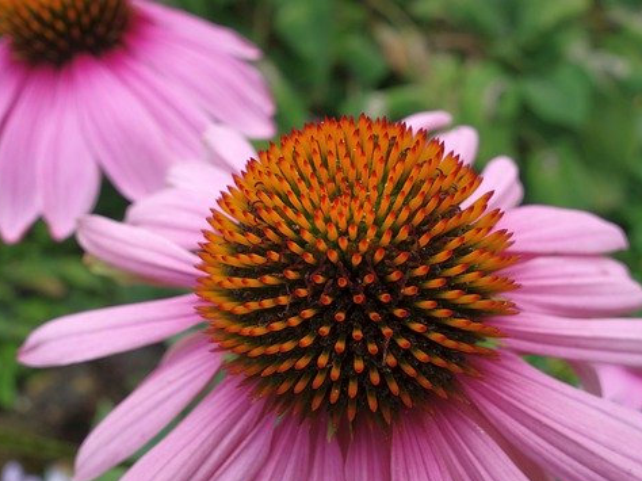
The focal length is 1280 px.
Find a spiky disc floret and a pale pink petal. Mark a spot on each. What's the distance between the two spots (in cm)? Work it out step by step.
Spiky disc floret: at (352, 271), depth ≈ 13.6 cm
Pale pink petal: at (610, 342), depth ≈ 13.7 cm
Difference in the image plane ≈ 2.9 cm
Depth difference = 13.7 − 13.6 = 0.1 cm
Total distance = √(difference in the image plane² + depth difference²) = √(2.9² + 0.1²) = 2.9 cm
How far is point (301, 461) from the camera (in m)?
0.136
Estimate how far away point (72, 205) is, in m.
0.179
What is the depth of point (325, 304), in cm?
13.3
